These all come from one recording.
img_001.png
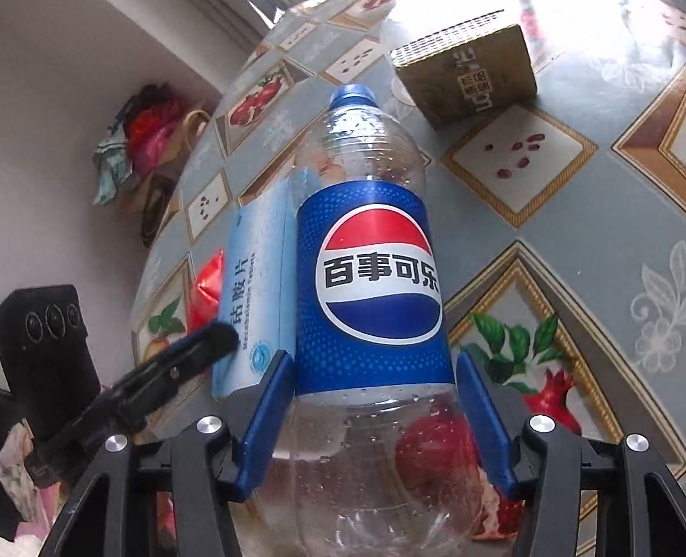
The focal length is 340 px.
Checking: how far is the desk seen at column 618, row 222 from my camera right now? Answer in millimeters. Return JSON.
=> {"estimate_mm": 115}
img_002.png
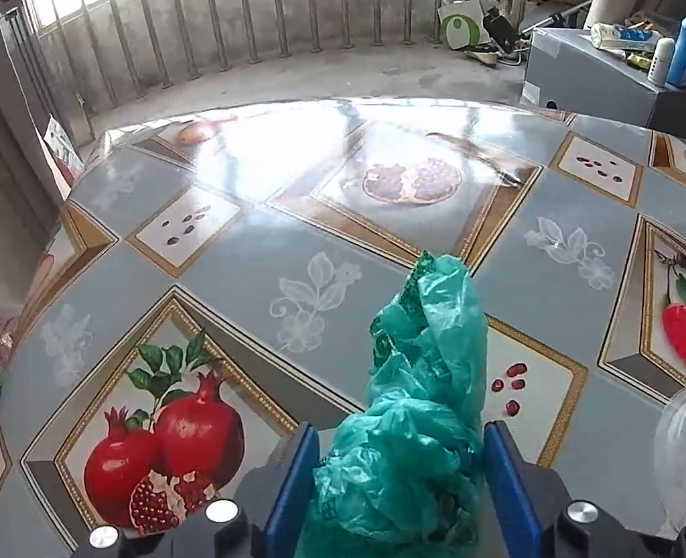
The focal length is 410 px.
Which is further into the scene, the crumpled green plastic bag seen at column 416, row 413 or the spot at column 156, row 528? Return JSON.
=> {"estimate": "spot at column 156, row 528"}
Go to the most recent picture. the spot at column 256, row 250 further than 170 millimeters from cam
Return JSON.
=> {"estimate": true}
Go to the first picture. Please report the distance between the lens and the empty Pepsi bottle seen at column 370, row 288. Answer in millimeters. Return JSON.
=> {"estimate_mm": 117}
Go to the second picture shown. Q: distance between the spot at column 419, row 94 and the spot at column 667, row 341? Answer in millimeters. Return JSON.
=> {"estimate_mm": 1369}
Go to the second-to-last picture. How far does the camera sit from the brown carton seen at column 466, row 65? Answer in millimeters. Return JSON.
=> {"estimate_mm": 143}
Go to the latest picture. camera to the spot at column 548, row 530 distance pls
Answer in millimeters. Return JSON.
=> {"estimate_mm": 59}
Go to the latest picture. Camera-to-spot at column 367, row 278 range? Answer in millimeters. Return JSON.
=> {"estimate_mm": 205}
